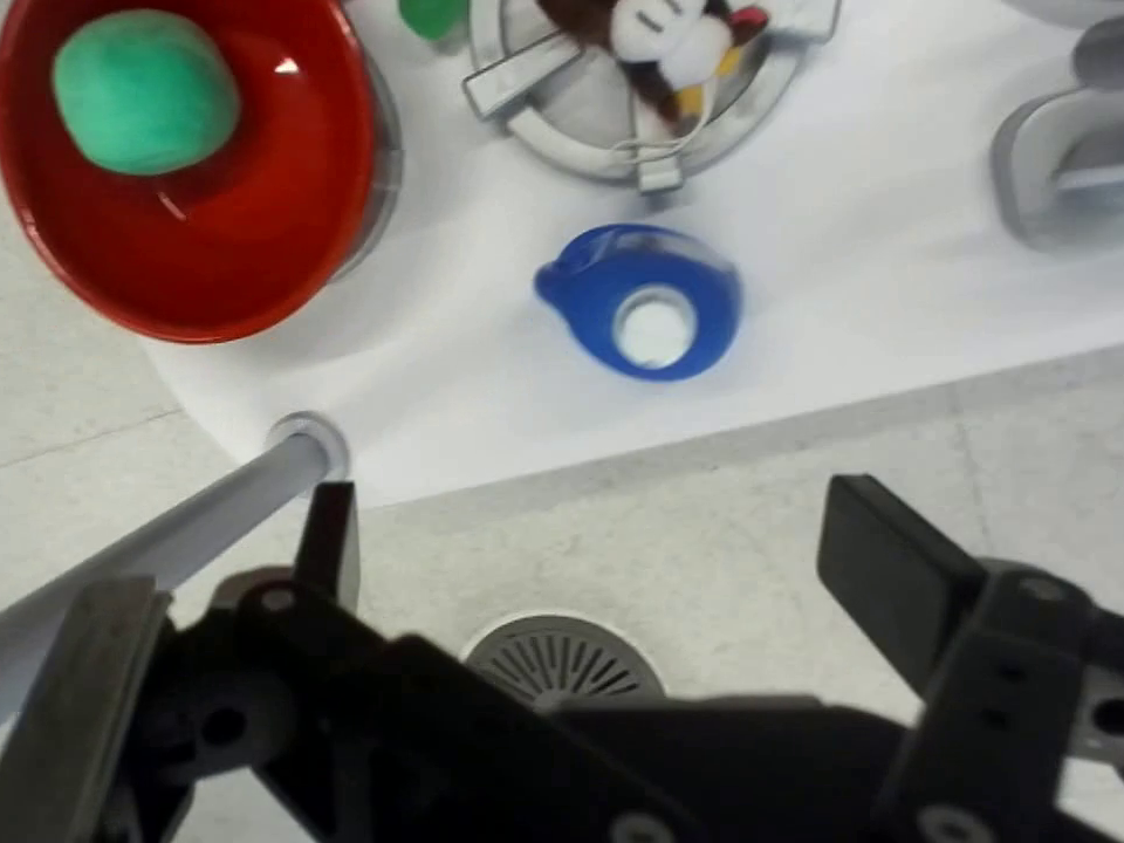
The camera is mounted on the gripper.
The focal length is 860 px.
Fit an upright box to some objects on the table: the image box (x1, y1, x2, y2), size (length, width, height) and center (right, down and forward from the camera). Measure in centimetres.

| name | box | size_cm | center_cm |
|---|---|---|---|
| blue bottle | [535, 225, 741, 382] | [6.9, 4.4, 10.5] | [2.9, -5.1, 33.3] |
| green object | [53, 9, 240, 176] | [5.8, 5.5, 8.6] | [-15.6, -13.5, 34.1] |

